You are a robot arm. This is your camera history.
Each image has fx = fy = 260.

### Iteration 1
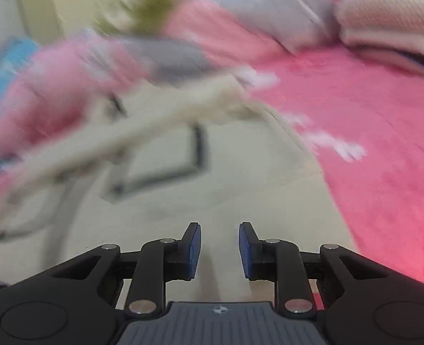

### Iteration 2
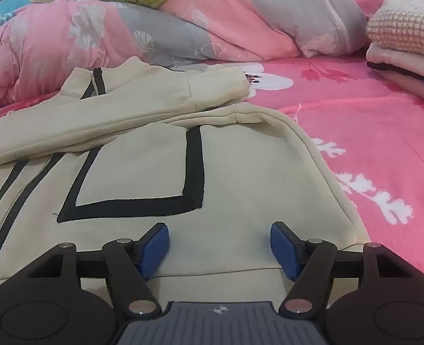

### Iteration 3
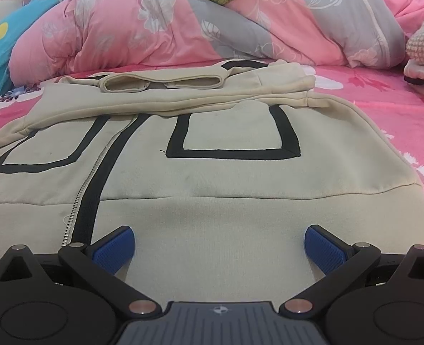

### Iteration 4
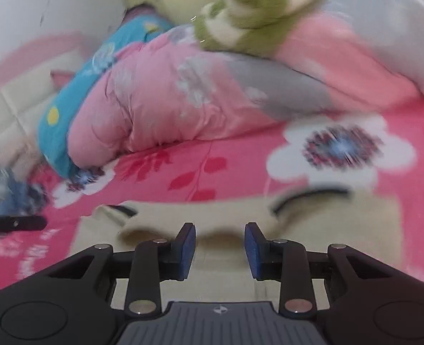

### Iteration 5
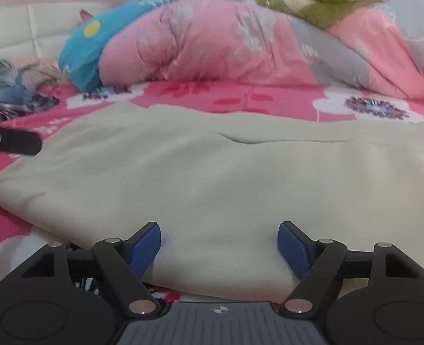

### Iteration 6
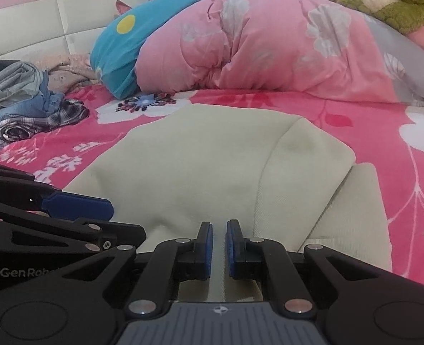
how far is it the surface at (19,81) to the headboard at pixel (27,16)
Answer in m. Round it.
about 0.51 m
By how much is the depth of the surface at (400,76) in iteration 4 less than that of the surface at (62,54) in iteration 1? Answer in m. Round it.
0.20 m
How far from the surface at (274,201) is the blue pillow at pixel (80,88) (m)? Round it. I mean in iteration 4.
about 0.62 m
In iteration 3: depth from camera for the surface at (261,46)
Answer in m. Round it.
about 0.53 m
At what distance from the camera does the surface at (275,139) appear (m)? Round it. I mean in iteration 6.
about 0.20 m
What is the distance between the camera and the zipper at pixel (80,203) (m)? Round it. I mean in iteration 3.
about 0.17 m
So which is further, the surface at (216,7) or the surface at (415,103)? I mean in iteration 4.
the surface at (216,7)
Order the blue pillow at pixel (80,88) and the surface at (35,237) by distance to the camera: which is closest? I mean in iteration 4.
the surface at (35,237)
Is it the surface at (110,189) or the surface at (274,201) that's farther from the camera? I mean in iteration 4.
the surface at (110,189)
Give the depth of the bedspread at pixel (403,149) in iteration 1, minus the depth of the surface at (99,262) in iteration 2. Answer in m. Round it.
0.12 m
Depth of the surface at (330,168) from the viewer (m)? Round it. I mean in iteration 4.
about 0.37 m
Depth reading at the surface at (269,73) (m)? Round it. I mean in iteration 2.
about 0.46 m
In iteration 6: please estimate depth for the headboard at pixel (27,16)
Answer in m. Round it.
about 0.74 m
